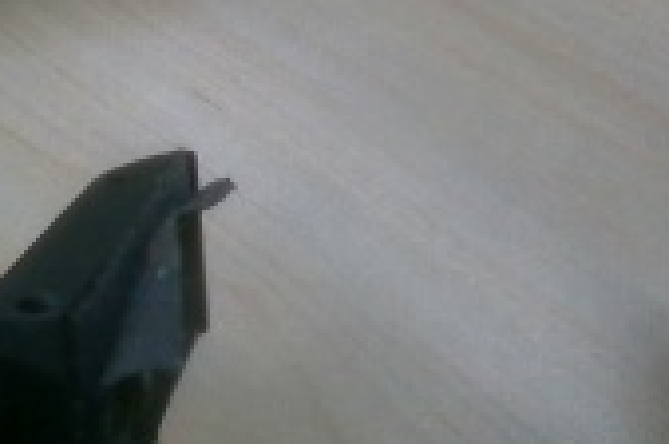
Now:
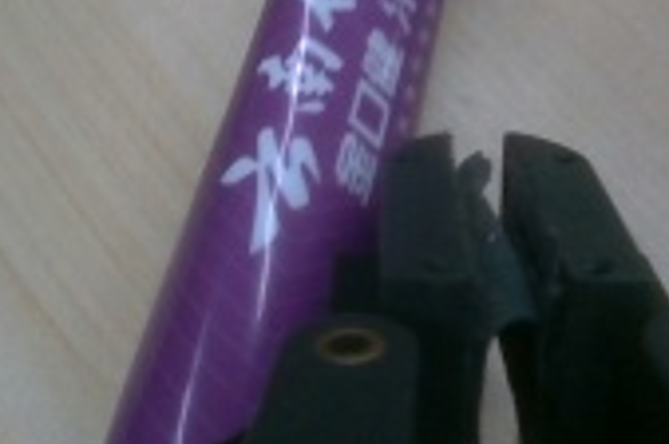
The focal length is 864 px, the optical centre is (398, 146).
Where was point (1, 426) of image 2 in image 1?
out of view
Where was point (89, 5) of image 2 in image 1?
out of view
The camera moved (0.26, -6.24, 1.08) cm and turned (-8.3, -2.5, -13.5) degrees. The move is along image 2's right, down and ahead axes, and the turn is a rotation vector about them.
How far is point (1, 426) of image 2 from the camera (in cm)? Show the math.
Same point in image 1: out of view, so can't triangulate
Depth ≈ 12.6 cm
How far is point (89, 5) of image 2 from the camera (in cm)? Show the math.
Same point in image 1: out of view, so can't triangulate
Depth ≈ 14.8 cm
